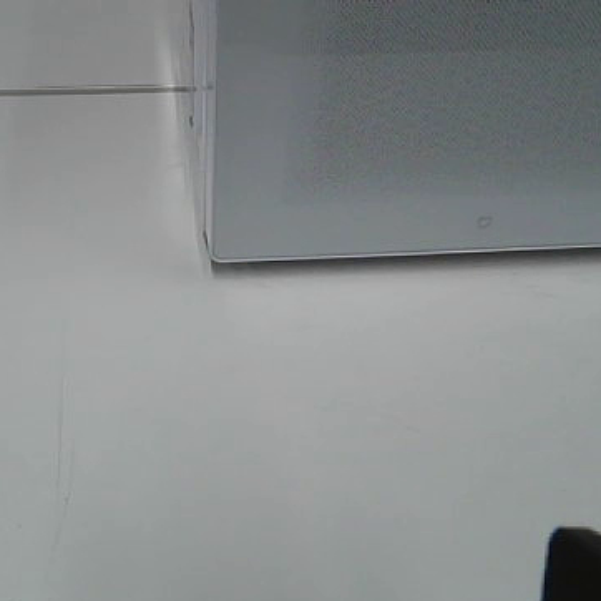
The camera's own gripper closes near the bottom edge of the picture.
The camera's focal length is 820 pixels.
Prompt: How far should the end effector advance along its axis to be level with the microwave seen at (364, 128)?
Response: About 376 mm, forward only.

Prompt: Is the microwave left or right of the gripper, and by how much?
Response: Looks like 95 mm right.

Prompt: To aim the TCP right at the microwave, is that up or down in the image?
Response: The gripper should go up.

